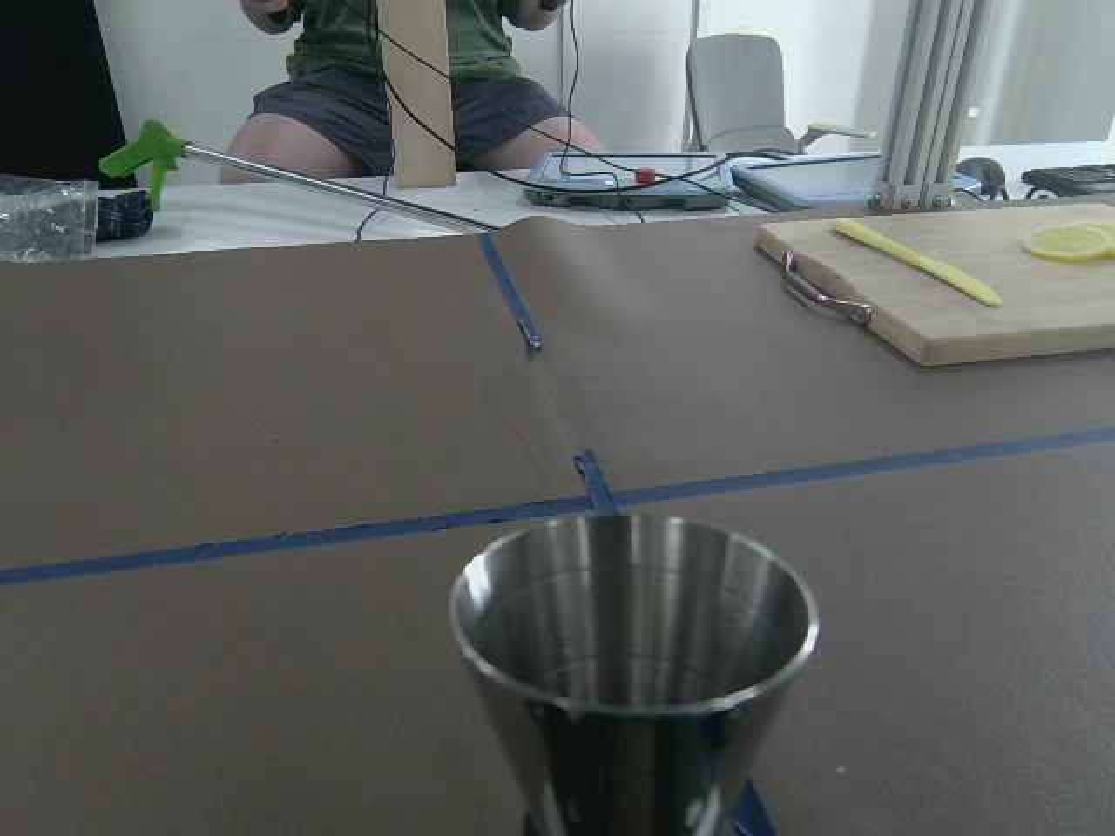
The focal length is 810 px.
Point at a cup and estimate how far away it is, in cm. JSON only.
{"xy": [636, 645], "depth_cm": 20.4}
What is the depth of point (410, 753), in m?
0.24
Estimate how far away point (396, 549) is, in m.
0.32
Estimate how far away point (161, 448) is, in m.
0.39
